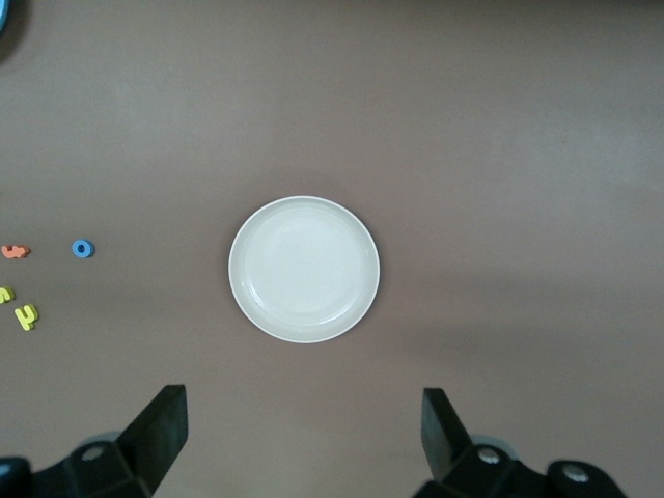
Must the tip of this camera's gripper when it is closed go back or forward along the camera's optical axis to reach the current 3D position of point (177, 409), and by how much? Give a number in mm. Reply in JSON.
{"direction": "back", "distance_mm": 21}

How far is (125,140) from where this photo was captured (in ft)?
1.726

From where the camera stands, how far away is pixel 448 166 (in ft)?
1.725

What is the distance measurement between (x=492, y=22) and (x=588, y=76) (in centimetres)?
14.1

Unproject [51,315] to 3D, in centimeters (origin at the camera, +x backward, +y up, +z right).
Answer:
(-57.2, -9.4, -40.8)

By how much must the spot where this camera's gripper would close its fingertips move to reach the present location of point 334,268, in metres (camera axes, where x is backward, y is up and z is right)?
(-0.382, 0.036, 0.011)

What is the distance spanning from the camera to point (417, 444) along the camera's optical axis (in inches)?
23.51

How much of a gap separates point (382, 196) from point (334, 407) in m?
0.314

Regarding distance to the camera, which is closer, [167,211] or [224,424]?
[167,211]

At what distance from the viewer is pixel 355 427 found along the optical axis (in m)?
0.595

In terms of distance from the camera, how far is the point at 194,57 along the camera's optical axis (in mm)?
506

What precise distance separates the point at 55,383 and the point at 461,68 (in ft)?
2.367

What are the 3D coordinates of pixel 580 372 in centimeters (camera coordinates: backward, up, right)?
(-57.3, -17.6, 35.4)

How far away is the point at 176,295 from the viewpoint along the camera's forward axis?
564 mm

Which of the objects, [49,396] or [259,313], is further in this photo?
[49,396]

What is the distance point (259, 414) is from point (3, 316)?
39.5cm

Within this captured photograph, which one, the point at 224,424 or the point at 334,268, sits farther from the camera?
the point at 224,424

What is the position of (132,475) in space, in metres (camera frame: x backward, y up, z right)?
(-0.105, -0.059, -0.053)

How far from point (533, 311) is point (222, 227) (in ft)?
1.465

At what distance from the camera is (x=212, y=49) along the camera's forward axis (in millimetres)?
504

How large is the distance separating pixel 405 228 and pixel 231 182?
24.0cm

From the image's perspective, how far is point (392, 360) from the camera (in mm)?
575

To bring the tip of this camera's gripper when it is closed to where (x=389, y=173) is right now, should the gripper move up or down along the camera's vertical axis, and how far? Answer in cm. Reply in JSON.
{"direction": "up", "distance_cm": 16.1}

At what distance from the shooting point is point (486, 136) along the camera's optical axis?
1.701 feet

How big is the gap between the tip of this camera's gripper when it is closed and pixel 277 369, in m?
0.438
